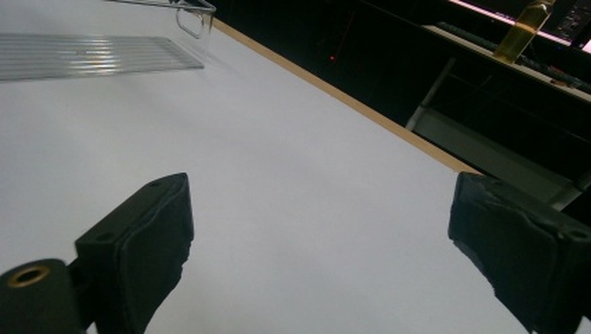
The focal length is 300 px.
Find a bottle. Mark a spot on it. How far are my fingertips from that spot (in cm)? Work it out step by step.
Where the fingertips would meet: at (318, 184), depth ≈ 11.2 cm
Bottle: at (534, 16), depth ≈ 96.7 cm
Forward = object depth - fingertip depth = 96.7 - 11.2 = 85.5 cm
Right of the fingertips ≈ 76.1 cm
Down from the fingertips ≈ -49.2 cm
Straight-line distance = √(forward² + right² + down²) = √(85.5² + 76.1² + (-49.2)²) = 124.6 cm
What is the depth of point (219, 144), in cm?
27.3
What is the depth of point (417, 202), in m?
0.303
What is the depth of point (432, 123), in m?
1.616
